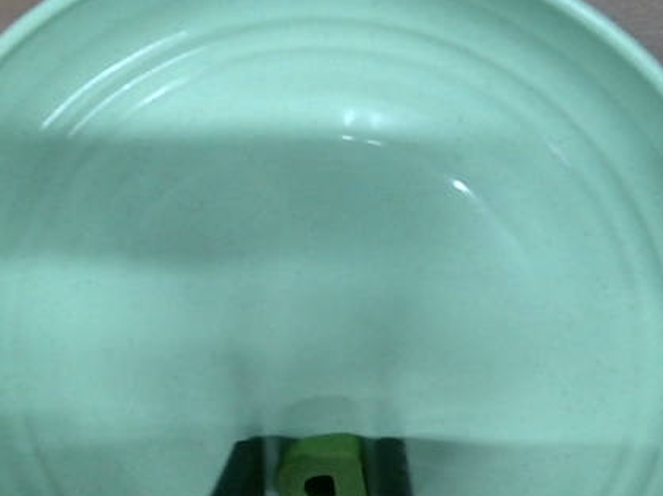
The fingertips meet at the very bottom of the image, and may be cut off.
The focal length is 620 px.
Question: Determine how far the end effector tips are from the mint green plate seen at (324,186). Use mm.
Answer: My estimate: 78 mm.

